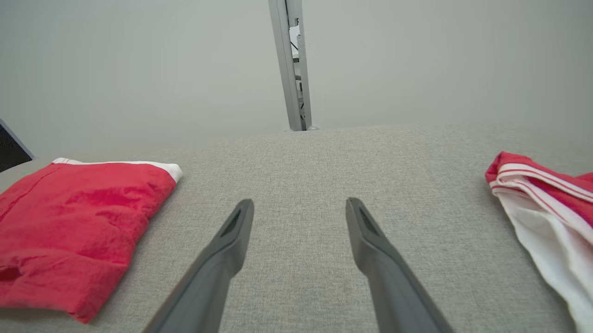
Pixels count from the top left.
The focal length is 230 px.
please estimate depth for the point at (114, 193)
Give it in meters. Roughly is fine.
The point at (114, 193) sits about 0.21m away.
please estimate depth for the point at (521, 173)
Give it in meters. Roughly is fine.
The point at (521, 173) sits about 0.17m away.
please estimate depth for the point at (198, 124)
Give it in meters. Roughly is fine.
The point at (198, 124) sits about 0.68m away.
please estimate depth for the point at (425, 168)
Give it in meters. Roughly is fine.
The point at (425, 168) sits about 0.24m away.
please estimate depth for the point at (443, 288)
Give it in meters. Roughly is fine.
The point at (443, 288) sits about 0.14m away.
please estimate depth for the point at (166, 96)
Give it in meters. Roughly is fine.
The point at (166, 96) sits about 0.63m away.
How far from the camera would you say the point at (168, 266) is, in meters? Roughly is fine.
Depth: 0.18m.
